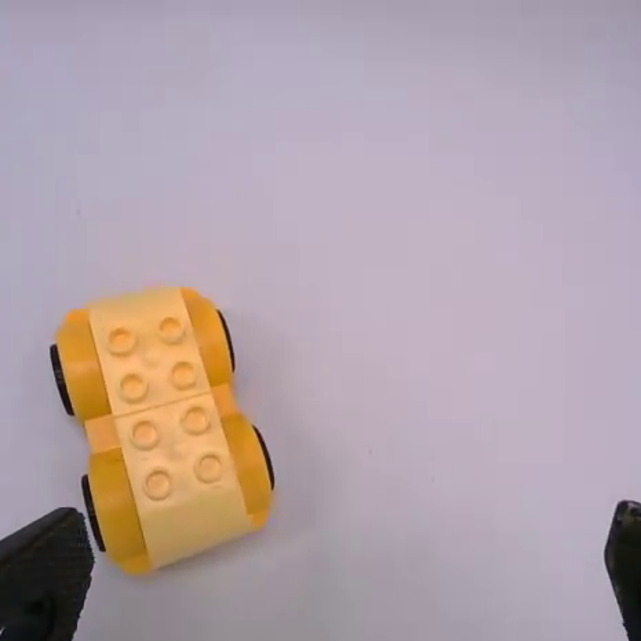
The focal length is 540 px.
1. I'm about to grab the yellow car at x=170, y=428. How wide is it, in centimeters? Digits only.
5.2
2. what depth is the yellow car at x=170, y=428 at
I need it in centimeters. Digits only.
17.2
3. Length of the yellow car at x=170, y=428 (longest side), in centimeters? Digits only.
8.9
